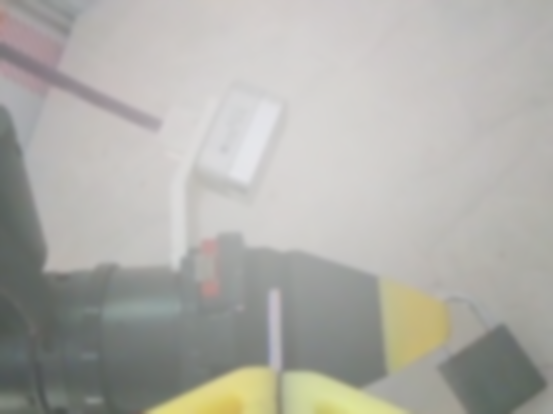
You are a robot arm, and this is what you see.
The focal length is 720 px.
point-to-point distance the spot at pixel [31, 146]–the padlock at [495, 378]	70.5 cm.
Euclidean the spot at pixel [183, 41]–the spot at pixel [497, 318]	44.2 cm.
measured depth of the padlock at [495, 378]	28.9 cm.
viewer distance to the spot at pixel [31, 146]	86.4 cm.
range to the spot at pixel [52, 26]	96.8 cm.
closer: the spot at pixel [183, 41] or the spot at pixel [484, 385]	The spot at pixel [484, 385].
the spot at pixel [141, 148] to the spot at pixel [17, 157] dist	39.7 cm.
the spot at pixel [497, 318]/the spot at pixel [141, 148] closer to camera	The spot at pixel [497, 318].
